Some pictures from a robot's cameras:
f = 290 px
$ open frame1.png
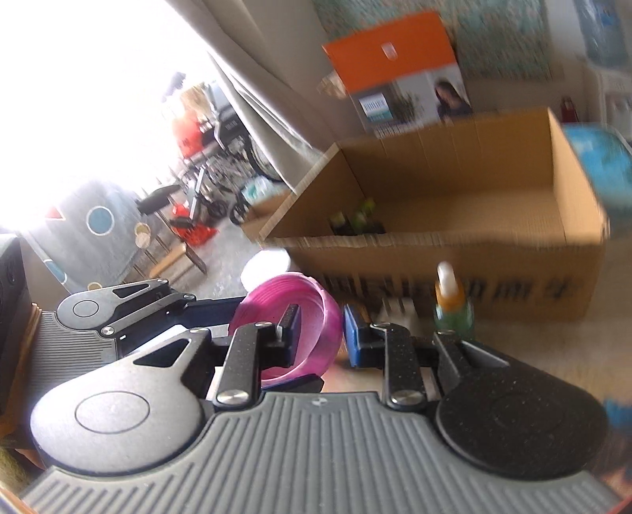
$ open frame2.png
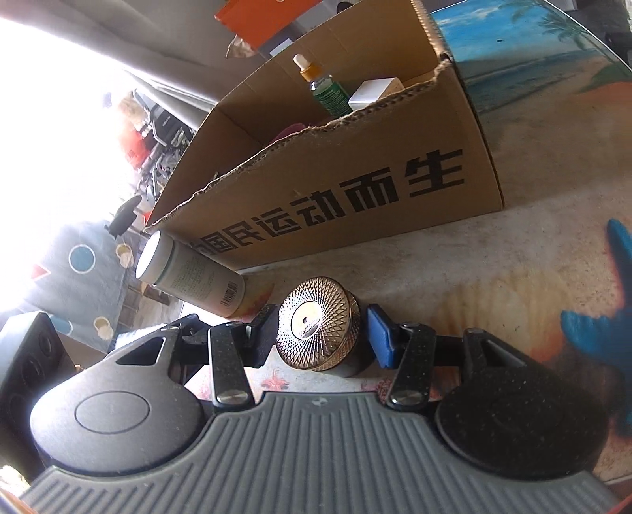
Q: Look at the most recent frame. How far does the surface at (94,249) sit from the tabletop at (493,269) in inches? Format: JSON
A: {"estimate_in": 99.8}
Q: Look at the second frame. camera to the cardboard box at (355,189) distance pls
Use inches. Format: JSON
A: {"estimate_in": 6.9}
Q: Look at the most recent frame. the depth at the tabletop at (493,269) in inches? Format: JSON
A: {"estimate_in": 6.2}
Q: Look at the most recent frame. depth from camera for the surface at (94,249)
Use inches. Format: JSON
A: {"estimate_in": 72.6}
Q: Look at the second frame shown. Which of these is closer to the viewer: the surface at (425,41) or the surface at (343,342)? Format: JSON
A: {"estimate": "surface at (343,342)"}
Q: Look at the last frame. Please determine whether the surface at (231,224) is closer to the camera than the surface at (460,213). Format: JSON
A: {"estimate": false}
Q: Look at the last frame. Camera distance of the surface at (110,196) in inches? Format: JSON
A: {"estimate_in": 77.4}
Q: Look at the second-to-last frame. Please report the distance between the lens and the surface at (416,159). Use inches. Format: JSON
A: {"estimate_in": 15.8}
